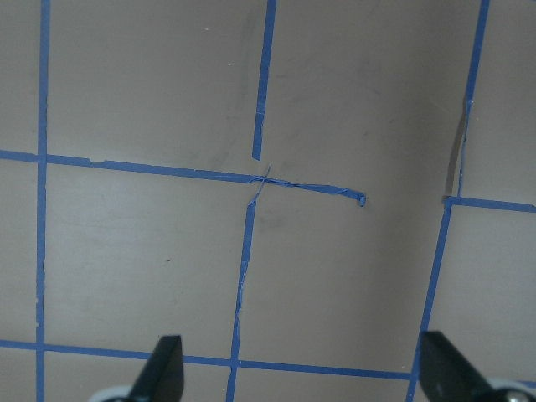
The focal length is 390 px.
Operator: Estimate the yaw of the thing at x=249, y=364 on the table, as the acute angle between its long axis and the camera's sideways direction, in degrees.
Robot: 6
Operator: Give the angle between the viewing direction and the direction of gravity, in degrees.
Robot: 10
